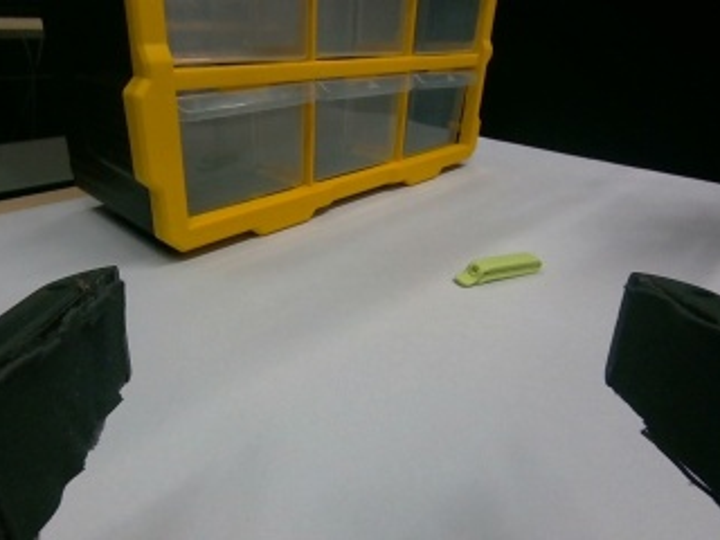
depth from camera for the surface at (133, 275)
Around 300 millimetres.
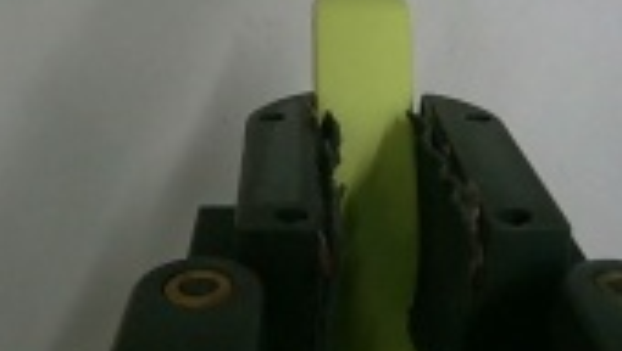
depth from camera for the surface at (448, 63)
Around 159 millimetres.
